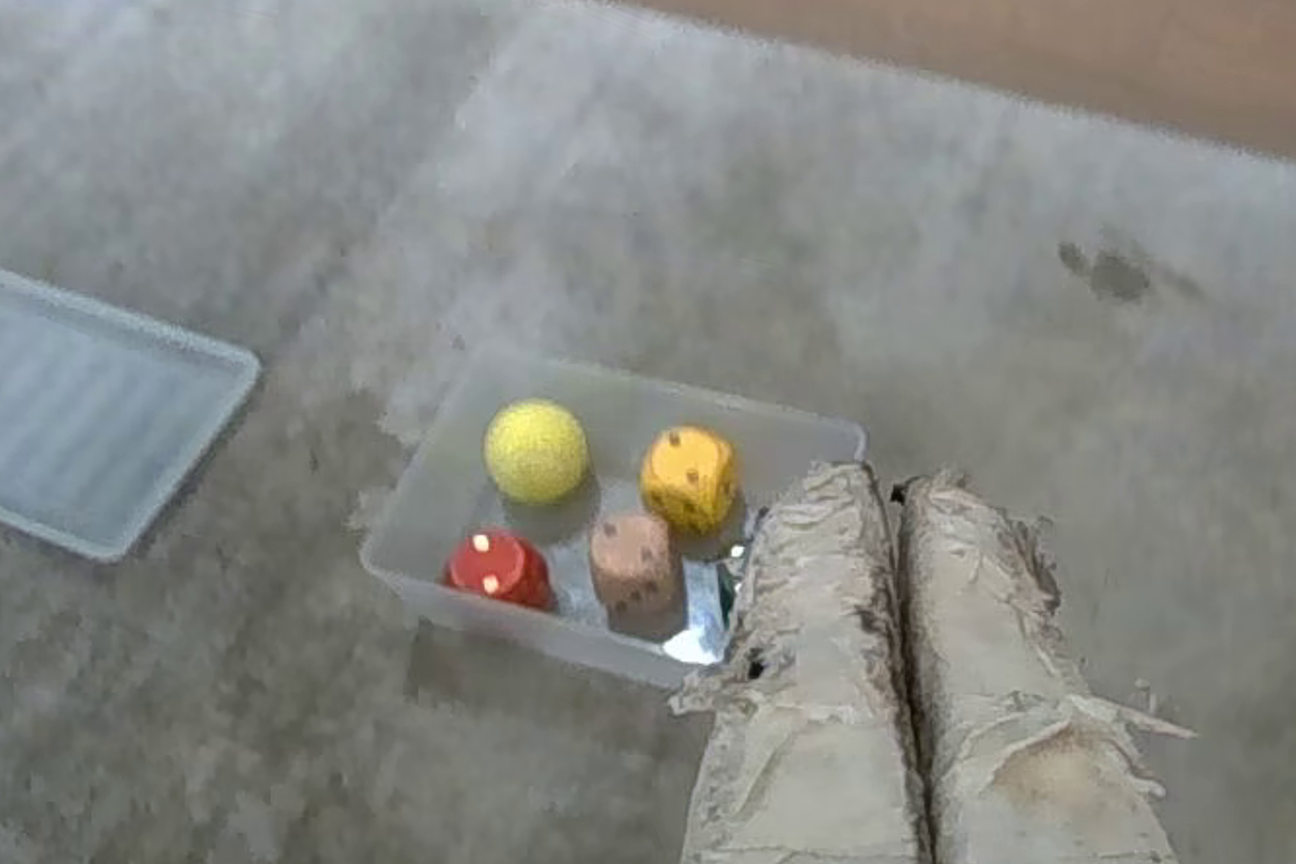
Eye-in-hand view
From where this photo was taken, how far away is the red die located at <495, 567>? Looks like 761 mm.
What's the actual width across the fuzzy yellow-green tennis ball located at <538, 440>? Approximately 65 mm.
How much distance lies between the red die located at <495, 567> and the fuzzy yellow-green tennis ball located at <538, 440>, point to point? approx 92 mm
